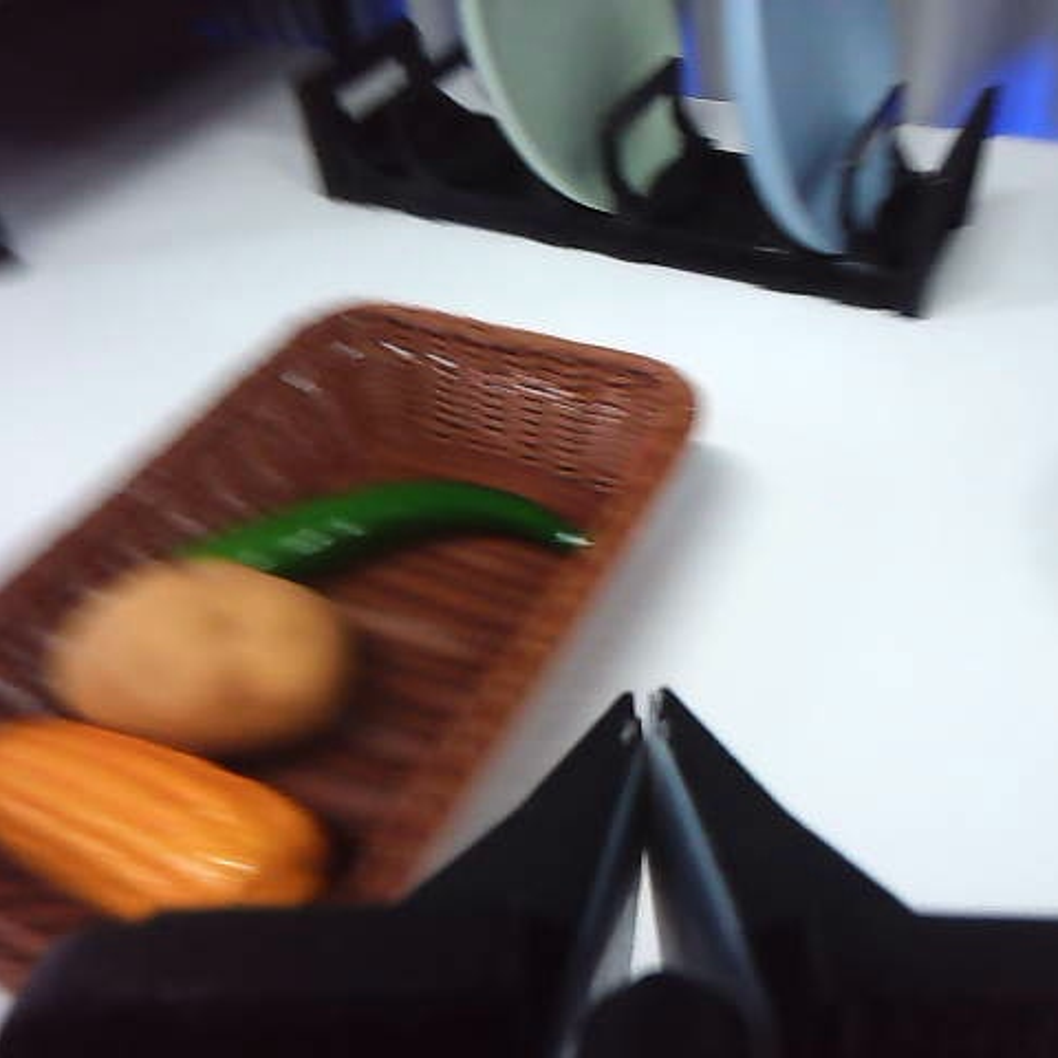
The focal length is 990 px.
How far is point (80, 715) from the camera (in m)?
0.326
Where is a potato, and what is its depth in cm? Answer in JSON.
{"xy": [201, 653], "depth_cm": 31.3}
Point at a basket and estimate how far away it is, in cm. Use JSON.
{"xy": [437, 622], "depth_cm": 39.4}
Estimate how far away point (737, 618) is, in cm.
41.0
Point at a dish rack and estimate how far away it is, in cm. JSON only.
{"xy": [653, 199], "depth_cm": 60.9}
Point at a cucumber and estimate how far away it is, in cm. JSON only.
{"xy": [378, 532], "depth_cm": 39.7}
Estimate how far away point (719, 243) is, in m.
0.584
